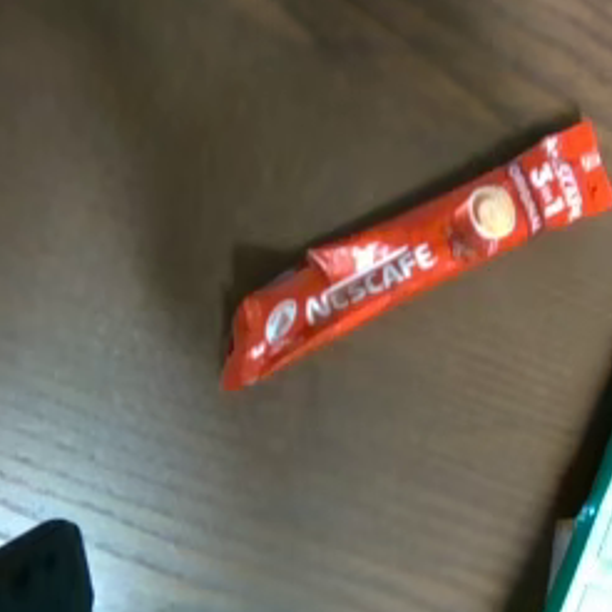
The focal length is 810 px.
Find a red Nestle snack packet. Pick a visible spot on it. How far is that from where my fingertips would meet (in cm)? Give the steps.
Where the fingertips would meet: pixel (409, 568), depth ≈ 9.5 cm
Red Nestle snack packet: pixel (359, 272), depth ≈ 26.4 cm
Forward = object depth - fingertip depth = 26.4 - 9.5 = 16.9 cm
Right of the fingertips ≈ -1.8 cm
Down from the fingertips ≈ -3.7 cm
Straight-line distance = √(forward² + right² + down²) = √(16.9² + (-1.8)² + (-3.7)²) = 17.4 cm
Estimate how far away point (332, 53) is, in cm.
27.9
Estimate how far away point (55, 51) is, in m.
0.252
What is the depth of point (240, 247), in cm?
26.6
